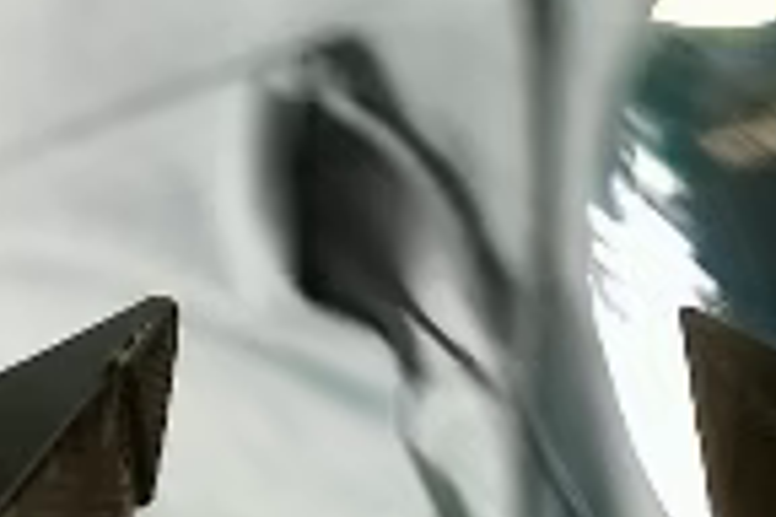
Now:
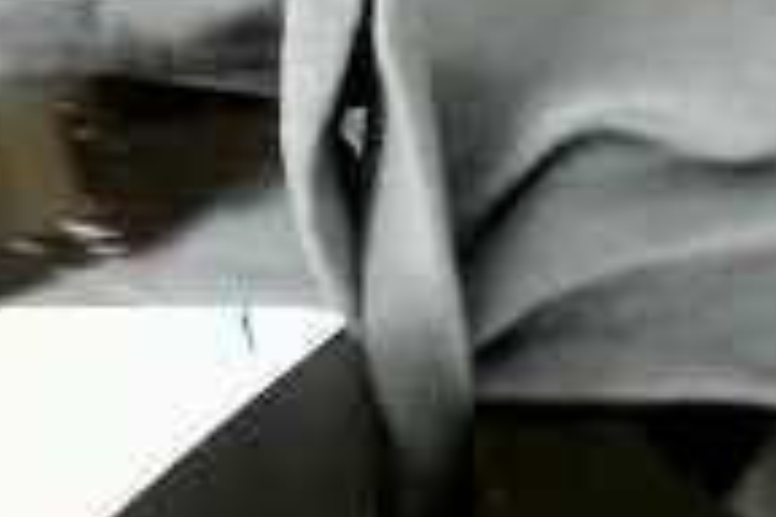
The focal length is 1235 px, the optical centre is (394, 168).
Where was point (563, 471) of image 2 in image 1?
on the gripper
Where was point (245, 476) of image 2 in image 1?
on the gripper
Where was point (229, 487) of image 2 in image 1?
on the gripper
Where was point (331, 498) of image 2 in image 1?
on the gripper
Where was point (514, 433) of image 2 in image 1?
on the gripper
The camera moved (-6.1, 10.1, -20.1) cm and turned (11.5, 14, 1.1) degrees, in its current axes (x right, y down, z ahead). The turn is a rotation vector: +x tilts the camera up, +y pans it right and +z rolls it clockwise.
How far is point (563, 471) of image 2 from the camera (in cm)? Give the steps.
Same point in image 1: it moves with the camera, so can't triangulate
Depth by eye ≈ 11.4 cm
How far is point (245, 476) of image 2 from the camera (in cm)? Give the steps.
Same point in image 1: it moves with the camera, so can't triangulate
Depth by eye ≈ 11.0 cm
